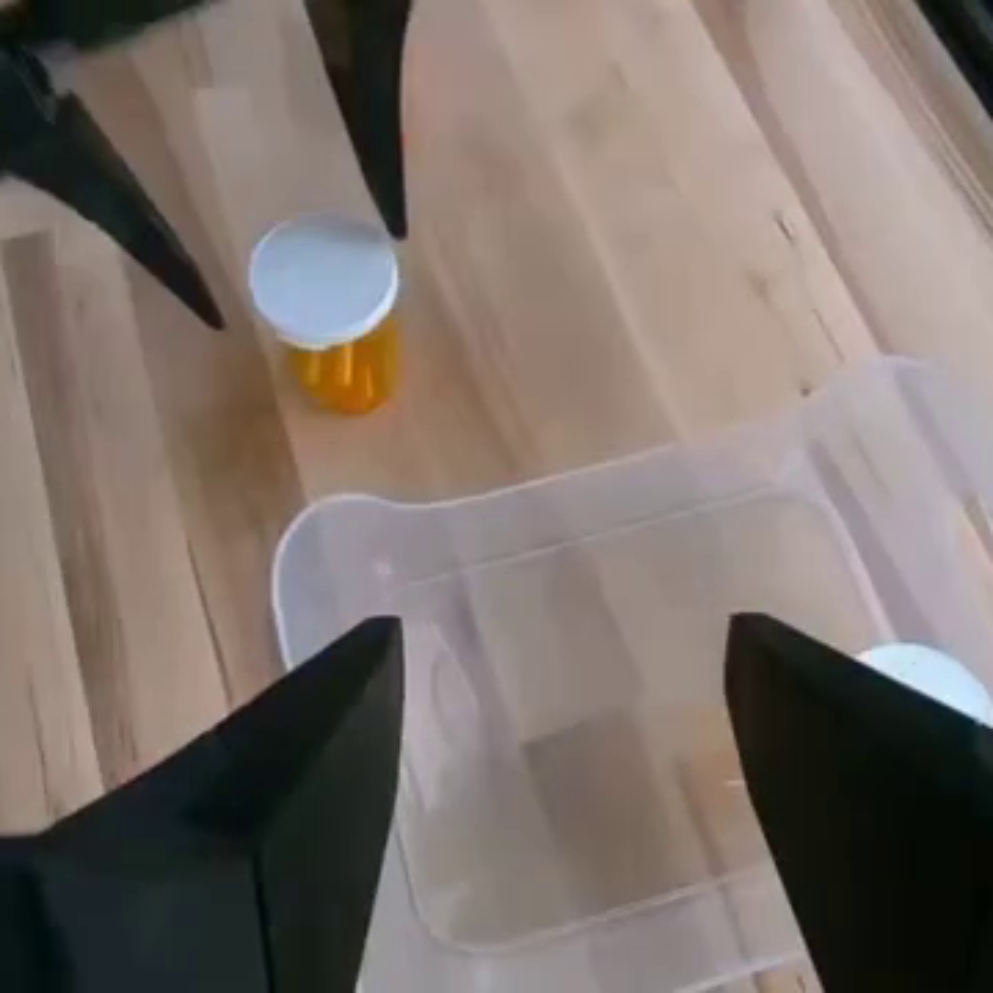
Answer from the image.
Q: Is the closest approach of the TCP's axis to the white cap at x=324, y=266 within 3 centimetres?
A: no
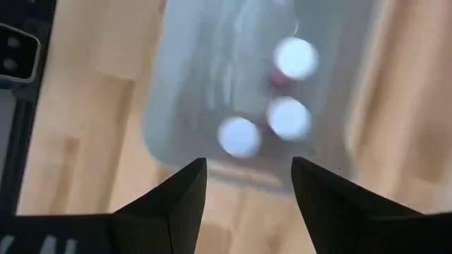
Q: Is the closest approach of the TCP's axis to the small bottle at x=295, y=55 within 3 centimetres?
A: no
